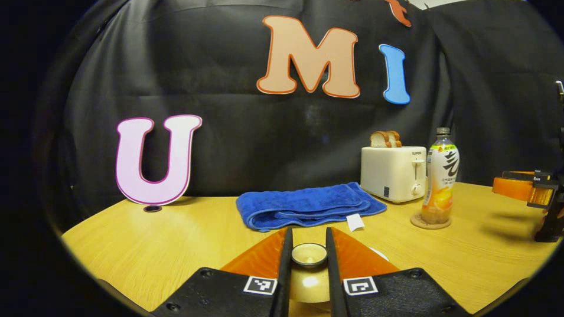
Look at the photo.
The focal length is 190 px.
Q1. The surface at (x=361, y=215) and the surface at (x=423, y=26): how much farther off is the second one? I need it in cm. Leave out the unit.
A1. 23.6

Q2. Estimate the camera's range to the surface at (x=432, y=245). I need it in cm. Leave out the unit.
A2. 18.6

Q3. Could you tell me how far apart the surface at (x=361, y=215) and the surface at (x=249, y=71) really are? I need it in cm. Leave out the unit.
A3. 51.9

